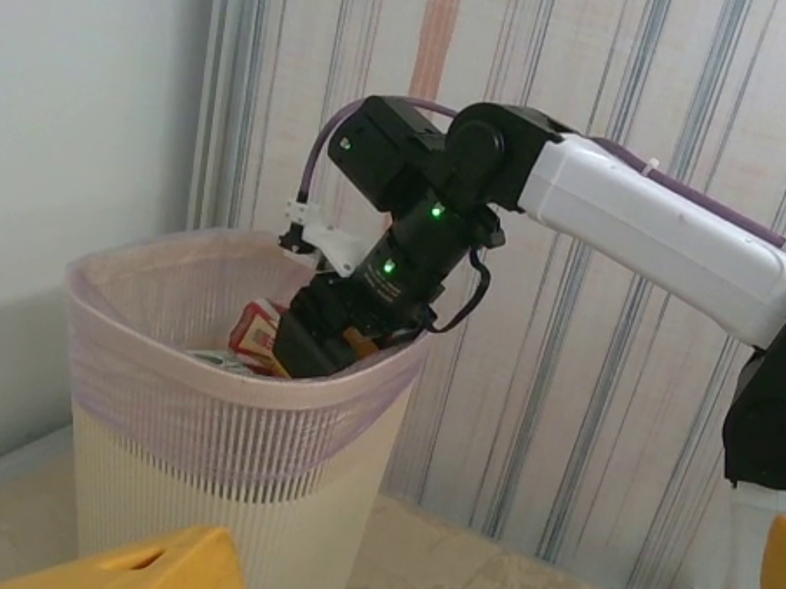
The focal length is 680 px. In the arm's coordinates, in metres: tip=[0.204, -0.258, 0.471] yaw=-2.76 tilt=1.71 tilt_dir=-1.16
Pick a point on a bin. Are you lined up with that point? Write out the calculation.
Bin: pixel (185, 443)
Where the gripper would land, going straight down: below the image
Gap right in the image ≈ -0.159 m
Gap up in the image ≈ 0.319 m
Image right, in the arm's axes = (cos(yaw), sin(yaw)) = (cos(-2.76), sin(-2.76)) = (-0.928, -0.372)
Image up, in the arm's axes = (-sin(yaw), cos(yaw)) = (0.372, -0.928)
Move = gap right × image right + gap up × image up = -0.159 × (-0.928, -0.372) + 0.319 × (0.372, -0.928) = (0.266, -0.237) m
Goal = tip + move = (0.204, -0.258) + (0.266, -0.237) = (0.470, -0.495) m
Distance to move = √(0.266² + (-0.237)²) = 0.356 m
Lined up (within 0.02 m)? 0.356 ≥ 0.02, so no
